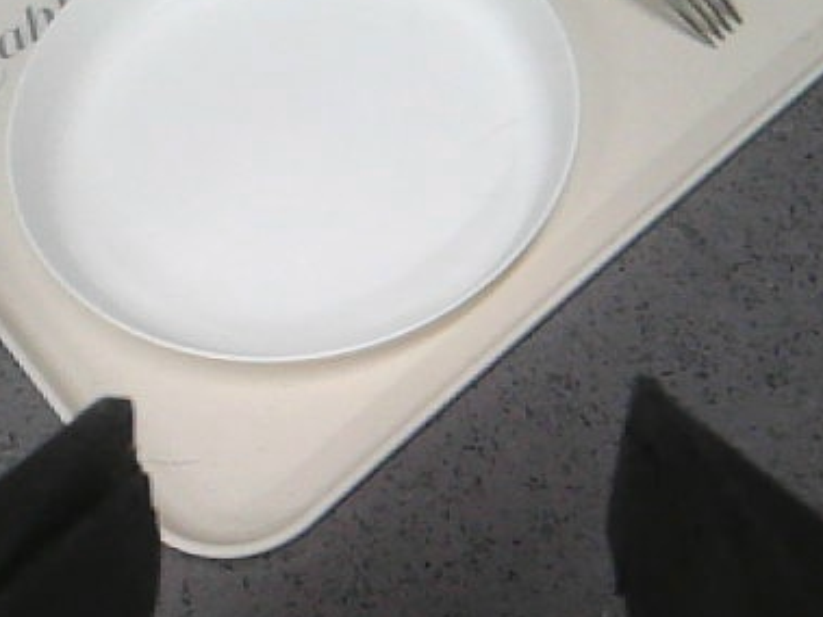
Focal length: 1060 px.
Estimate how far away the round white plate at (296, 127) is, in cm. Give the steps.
Actual size ≈ 18.2 cm
Edge pixels: (11, 129), (576, 129)
Apparent size = 576 - 11 = 565 px
Depth = focal length × actual size / apparent size = 1060 × 18.2 / 565 = 34.1 cm
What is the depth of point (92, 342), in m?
0.33
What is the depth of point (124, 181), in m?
0.35
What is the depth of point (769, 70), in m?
0.36
